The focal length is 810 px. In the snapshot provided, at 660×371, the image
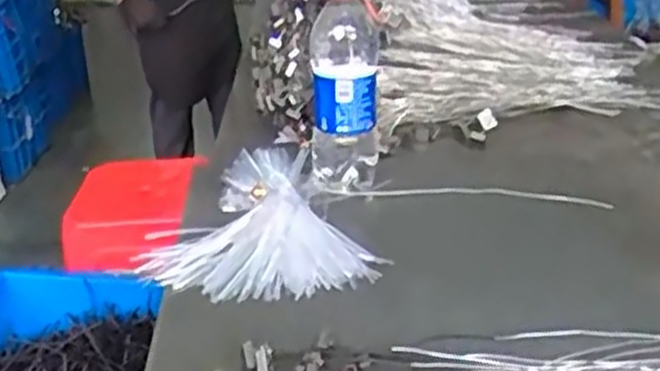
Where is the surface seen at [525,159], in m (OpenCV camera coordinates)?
(0.353, -0.047, 1.471)

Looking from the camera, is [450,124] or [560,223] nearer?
[560,223]

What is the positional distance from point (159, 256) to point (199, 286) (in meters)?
0.103

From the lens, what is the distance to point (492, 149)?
149.4 centimetres

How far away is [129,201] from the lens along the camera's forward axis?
158.7cm

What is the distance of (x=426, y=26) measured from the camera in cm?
195.9

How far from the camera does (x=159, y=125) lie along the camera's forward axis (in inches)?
107.20

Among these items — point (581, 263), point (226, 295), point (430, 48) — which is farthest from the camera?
point (430, 48)

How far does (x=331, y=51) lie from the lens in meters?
1.224

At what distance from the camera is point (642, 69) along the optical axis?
6.310ft

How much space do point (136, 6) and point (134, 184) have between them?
2.954ft

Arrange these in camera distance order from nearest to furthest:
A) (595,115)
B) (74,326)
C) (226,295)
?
(226,295)
(74,326)
(595,115)

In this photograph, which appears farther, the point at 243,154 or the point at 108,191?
the point at 108,191

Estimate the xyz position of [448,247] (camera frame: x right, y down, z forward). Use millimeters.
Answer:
(177, 93, 1218)

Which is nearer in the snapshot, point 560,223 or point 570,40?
point 560,223

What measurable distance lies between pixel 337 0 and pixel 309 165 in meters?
0.282

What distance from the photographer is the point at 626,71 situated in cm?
187.4

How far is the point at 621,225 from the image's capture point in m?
1.220

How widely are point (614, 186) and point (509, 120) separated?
29.9cm

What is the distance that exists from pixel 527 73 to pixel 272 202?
77.9cm

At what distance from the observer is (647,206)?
1339 mm

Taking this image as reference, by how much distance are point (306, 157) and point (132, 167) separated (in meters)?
0.467

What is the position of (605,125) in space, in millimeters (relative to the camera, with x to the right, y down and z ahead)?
(519, -112, 1544)
